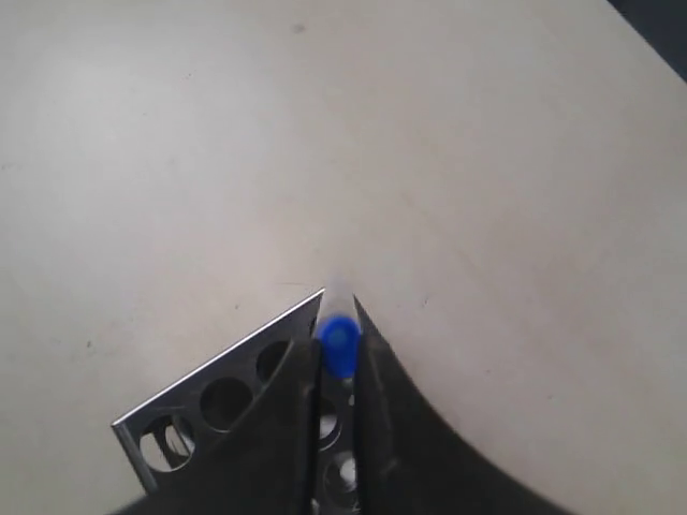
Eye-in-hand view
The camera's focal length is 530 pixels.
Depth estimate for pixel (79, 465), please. around 28.0cm
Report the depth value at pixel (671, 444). around 29.4cm
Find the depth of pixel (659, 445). around 29.4cm
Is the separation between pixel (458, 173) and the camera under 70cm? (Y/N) Y
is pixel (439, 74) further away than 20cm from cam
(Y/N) Y
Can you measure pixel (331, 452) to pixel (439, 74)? around 25.1cm
